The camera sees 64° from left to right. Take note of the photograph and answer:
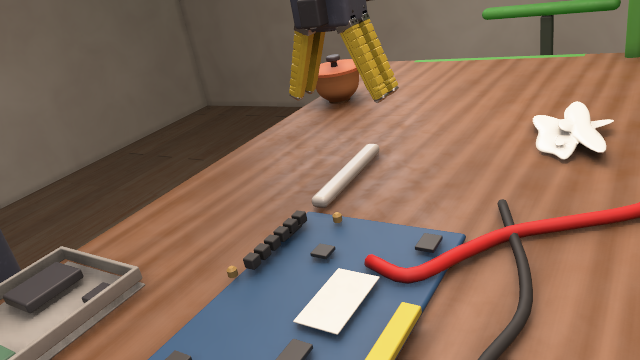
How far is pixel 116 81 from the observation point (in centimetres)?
355.2

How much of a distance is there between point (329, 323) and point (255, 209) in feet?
1.010

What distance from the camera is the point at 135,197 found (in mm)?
2793

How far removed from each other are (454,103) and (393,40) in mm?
2277

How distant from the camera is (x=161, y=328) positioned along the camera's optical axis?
546 millimetres

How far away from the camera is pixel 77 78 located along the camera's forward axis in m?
3.312

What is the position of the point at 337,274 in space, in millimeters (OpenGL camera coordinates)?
(19, -101, -551)

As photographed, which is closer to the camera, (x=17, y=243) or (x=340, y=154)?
(x=340, y=154)

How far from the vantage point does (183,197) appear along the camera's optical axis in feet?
2.765

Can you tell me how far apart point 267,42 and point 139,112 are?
1.053m

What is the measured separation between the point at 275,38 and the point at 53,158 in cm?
165.3

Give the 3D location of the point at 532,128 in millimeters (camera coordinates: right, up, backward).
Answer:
(350, 85, -850)

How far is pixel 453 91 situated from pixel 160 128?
3.184 metres

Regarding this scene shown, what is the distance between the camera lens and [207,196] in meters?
0.830

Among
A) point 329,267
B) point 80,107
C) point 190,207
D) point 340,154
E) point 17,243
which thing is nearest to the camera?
point 329,267

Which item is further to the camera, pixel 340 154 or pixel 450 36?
pixel 450 36

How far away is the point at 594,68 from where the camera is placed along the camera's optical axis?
1.074 meters

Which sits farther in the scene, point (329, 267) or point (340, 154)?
point (340, 154)

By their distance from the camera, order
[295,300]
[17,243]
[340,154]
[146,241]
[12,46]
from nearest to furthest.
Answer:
[295,300]
[146,241]
[340,154]
[17,243]
[12,46]

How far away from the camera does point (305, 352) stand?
453mm

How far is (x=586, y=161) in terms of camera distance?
2.349 ft

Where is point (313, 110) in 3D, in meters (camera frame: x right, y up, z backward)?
(-0.014, 0.154, -1.149)

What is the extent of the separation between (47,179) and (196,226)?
9.481ft
